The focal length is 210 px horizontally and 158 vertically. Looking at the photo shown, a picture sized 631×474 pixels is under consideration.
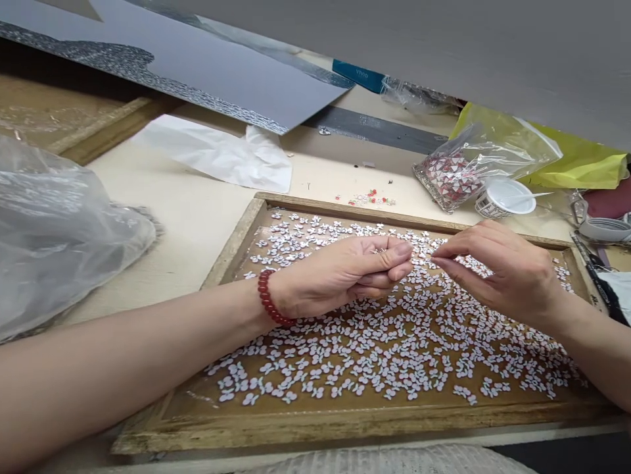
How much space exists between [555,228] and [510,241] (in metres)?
0.313

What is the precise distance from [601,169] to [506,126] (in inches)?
5.52

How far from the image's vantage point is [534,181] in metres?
0.258

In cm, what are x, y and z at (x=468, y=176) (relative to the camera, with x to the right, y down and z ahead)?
(19.3, -10.7, 22.3)

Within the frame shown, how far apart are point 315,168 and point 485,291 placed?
296 mm

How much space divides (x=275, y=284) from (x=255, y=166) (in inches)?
8.93

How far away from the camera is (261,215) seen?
28.2 cm

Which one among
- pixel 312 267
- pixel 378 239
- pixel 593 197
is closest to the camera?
pixel 312 267

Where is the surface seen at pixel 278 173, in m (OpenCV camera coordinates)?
(-0.043, -0.112, 0.312)

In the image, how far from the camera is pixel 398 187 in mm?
301

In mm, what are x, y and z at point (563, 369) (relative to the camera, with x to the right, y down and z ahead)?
(285, 214, 163)

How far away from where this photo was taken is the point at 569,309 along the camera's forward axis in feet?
0.319

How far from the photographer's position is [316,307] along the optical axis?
6.76 inches

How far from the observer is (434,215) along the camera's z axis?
274 millimetres

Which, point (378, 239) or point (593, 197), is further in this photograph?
point (593, 197)

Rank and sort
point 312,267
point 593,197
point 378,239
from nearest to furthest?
point 312,267 → point 378,239 → point 593,197

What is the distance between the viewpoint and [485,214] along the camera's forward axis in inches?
10.43

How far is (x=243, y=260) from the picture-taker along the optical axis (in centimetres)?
26.1

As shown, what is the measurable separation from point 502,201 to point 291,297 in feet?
1.150

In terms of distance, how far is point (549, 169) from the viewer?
20.8 centimetres

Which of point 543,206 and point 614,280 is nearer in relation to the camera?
point 614,280

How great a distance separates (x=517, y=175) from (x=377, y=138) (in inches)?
9.86
